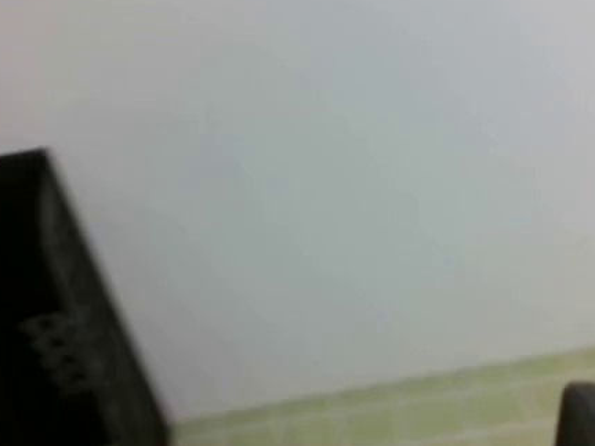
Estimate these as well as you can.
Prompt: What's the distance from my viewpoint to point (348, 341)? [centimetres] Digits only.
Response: 62.1

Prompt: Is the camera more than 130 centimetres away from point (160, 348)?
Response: no

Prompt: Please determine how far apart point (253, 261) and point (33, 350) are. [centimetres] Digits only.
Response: 16.1

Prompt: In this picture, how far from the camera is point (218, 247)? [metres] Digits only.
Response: 0.550

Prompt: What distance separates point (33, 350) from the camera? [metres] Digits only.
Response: 0.565

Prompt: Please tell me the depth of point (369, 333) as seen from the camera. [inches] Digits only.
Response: 24.3

